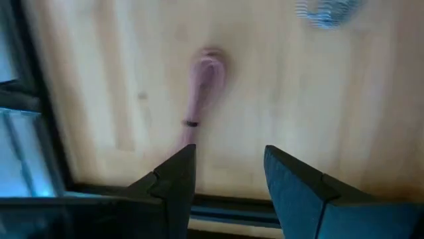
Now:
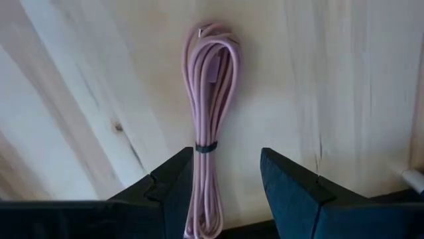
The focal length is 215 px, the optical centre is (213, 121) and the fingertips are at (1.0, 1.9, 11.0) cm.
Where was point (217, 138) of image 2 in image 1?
[200, 122]
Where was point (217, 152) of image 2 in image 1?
[198, 131]
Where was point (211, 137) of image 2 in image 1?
[195, 118]
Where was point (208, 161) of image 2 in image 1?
[190, 134]
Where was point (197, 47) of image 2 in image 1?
[198, 59]
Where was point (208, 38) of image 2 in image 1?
[207, 56]
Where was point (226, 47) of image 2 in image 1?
[214, 64]
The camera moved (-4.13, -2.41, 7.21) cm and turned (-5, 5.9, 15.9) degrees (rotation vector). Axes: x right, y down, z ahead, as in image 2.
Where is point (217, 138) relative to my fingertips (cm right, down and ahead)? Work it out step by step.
Same point in image 1: (200, 122)
Lens distortion: small
With the camera's turn undone = (200, 122) rotated by (5, -5.9, -15.9) degrees = (176, 110)
Shift in x = 176 - 217 = -41 px
Pixels from centre = 176 - 213 = -37 px
Depth = (focal length * move right - pixels from centre * move ahead) / shift = (215 * (-4.13) - (-37) * 7.21) / (-41) = (-887.95 - (-266.77)) / (-41) = -621.18 / (-41) = 15.2 cm
Right of the camera = (x - centre x) * depth / focal length = (217 - 213) * 15.2 / 215 = 0.3 cm
Down from the camera = (y - centre y) * depth / focal length = (138 - 121) * 15.2 / 215 = 1.2 cm
From the fingertips = (right, down, depth) - fingertips = (0.3, 1.2, 15.2) - (1.0, 1.9, 11.0) = (-0.7, -0.7, 4.2) cm
Between the fingers? no
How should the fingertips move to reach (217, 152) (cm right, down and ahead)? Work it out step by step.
Same point in image 1: (198, 131)
Lens distortion: small
With the camera's turn undone = (198, 131) rotated by (5, -5.9, -15.9) degrees = (177, 119)
Shift in x = 177 - 217 = -40 px
Pixels from centre = 177 - 213 = -36 px
Depth = (focal length * move right - pixels from centre * move ahead) / shift = (215 * (-4.13) - (-36) * 7.21) / (-40) = (-887.95 - (-259.56)) / (-40) = -628.39 / (-40) = 15.7 cm
Right of the camera = (x - centre x) * depth / focal length = (217 - 213) * 15.7 / 215 = 0.3 cm
Down from the camera = (y - centre y) * depth / focal length = (152 - 121) * 15.7 / 215 = 2.3 cm
From the fingertips = (right, down, depth) - fingertips = (0.3, 2.3, 15.7) - (1.0, 1.9, 11.0) = (-0.7, 0.4, 4.7) cm
Between the fingers? no
